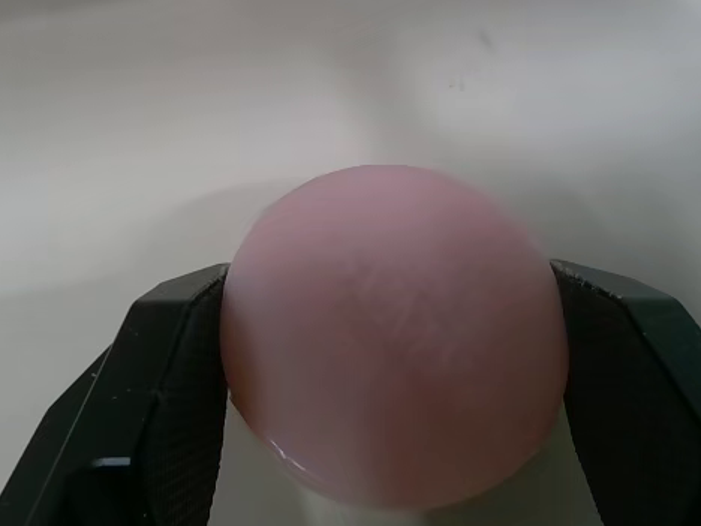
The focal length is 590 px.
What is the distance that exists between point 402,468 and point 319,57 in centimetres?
9.2

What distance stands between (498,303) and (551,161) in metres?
0.057

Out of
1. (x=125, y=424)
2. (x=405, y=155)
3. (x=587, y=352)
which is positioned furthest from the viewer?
(x=405, y=155)

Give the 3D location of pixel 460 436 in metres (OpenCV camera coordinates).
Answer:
(0.014, 0.021, 0.074)

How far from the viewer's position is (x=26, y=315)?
0.332 feet

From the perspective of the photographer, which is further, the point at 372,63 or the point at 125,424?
the point at 372,63

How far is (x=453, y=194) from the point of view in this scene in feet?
0.282

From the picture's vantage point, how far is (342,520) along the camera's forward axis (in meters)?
0.091

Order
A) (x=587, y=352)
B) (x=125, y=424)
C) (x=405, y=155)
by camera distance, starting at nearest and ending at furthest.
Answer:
(x=125, y=424) < (x=587, y=352) < (x=405, y=155)

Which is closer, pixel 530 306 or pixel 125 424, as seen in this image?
pixel 125 424

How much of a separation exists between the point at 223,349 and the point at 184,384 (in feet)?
0.045

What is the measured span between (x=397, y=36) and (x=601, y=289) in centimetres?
8.5

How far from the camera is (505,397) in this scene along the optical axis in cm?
7.6

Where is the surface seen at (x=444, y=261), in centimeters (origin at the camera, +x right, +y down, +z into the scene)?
(1.2, 0.0, 7.9)

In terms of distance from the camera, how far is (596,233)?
0.117 metres

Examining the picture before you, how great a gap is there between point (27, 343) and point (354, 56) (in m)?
0.089

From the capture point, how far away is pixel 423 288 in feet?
0.255

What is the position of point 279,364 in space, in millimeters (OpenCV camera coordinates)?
(-9, 13, 77)

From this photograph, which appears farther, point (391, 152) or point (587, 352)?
point (391, 152)

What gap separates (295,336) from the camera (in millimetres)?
77

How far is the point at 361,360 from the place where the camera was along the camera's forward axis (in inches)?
2.95

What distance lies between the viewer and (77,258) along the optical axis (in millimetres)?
106
